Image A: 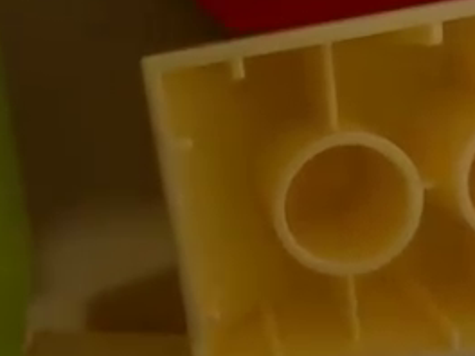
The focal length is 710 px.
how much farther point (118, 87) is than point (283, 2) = 0.02 meters.
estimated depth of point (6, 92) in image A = 0.08 meters.
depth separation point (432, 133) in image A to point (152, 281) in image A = 0.02 meters.
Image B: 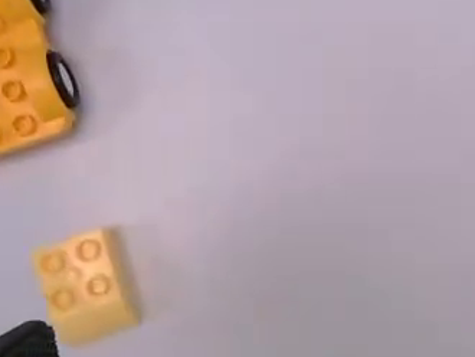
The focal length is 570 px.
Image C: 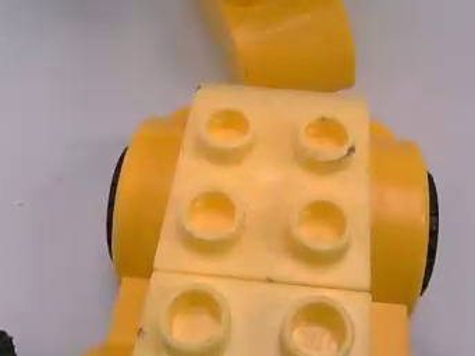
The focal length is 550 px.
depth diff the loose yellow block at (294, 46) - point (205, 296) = 0.06 meters.
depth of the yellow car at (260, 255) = 0.08 meters.
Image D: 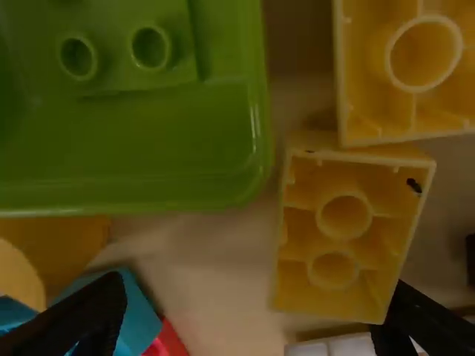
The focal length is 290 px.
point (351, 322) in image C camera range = 0.07 meters.
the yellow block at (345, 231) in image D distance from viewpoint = 0.07 meters.
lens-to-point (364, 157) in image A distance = 0.07 meters.
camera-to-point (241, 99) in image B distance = 0.28 meters.
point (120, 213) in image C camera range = 0.10 meters.
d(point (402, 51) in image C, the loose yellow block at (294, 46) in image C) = 0.04 meters.
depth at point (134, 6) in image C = 0.17 meters.
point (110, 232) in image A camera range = 0.09 meters.
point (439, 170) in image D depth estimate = 0.08 meters.
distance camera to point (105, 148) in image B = 0.28 meters.
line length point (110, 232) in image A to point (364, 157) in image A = 0.03 meters.
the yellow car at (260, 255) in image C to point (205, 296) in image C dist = 0.01 meters.
